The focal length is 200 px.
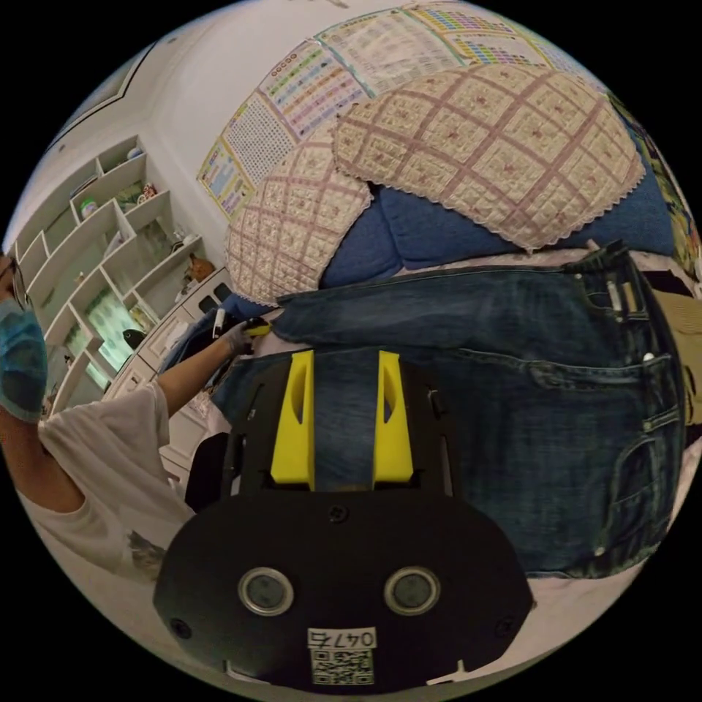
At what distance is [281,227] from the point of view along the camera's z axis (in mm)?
897

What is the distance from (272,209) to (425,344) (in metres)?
1.051

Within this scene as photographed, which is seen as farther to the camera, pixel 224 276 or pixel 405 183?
pixel 224 276

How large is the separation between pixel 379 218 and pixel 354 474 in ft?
2.893

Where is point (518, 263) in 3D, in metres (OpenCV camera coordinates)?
(0.520, -0.287, 0.485)

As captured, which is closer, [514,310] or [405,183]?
[514,310]

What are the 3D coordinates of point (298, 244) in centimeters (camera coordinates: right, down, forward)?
(-26.2, -52.8, 88.5)

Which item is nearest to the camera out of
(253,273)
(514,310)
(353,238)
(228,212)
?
(514,310)

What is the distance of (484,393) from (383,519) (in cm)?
33.6

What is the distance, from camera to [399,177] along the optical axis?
1.840 ft

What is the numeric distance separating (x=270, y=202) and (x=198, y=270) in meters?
1.471

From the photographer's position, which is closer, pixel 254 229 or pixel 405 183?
pixel 405 183

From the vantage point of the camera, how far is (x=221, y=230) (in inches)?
65.83

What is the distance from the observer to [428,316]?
490 mm

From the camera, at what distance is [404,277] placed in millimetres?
714

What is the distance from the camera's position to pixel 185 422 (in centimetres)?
154.2

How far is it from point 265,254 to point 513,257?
3.906ft

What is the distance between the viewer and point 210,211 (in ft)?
5.052

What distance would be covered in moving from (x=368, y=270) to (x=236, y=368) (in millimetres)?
792

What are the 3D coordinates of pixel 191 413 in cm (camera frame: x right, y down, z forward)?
(-158.5, 57.2, 159.4)

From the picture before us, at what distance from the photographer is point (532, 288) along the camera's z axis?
1.271 ft

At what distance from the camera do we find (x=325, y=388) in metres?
0.521

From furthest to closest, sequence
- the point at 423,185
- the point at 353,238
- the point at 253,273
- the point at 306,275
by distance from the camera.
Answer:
the point at 253,273 > the point at 306,275 > the point at 353,238 > the point at 423,185
